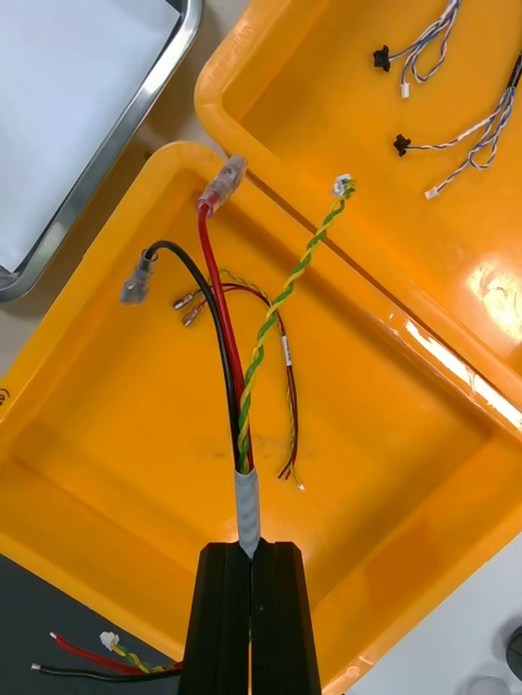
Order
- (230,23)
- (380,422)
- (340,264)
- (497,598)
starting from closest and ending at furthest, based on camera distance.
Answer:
(340,264) < (230,23) < (380,422) < (497,598)

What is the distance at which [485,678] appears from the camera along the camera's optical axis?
414 mm

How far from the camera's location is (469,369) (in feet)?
0.873

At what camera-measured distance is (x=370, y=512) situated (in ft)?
1.191

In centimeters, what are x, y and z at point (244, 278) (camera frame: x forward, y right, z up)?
(31.5, -0.6, 5.0)

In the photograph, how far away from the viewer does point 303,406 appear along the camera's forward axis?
13.36 inches

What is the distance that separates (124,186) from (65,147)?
0.151 ft

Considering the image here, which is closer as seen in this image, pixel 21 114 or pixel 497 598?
pixel 21 114

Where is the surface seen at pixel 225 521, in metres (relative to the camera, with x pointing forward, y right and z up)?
(0.365, -0.022, -0.149)

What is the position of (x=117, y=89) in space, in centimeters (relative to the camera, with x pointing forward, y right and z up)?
(28.4, -9.0, 17.3)

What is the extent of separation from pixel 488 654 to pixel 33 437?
0.465 metres

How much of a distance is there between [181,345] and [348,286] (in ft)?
0.450

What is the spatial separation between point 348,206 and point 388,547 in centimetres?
28.0

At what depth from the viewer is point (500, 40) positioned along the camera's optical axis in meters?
0.276

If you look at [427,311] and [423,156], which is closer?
[427,311]

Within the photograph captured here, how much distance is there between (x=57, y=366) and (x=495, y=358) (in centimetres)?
29.7

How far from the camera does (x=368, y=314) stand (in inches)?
10.18

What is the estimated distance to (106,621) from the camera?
0.388 metres

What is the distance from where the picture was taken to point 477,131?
28.9cm

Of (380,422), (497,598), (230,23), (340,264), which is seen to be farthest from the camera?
(497,598)

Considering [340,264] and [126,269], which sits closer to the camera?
[340,264]

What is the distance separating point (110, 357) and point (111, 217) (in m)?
0.122

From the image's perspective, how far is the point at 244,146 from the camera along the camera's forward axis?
0.235 meters
